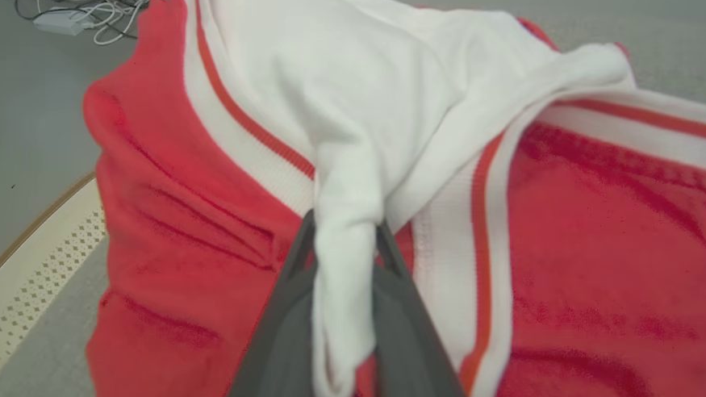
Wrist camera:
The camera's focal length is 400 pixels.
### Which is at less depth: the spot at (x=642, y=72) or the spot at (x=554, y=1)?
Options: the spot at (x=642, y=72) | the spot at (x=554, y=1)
the spot at (x=642, y=72)

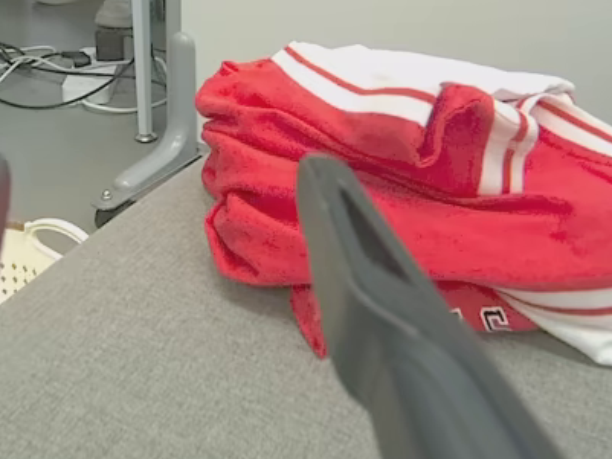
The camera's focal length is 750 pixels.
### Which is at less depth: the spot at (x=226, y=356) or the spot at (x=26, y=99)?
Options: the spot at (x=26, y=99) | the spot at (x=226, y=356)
the spot at (x=226, y=356)

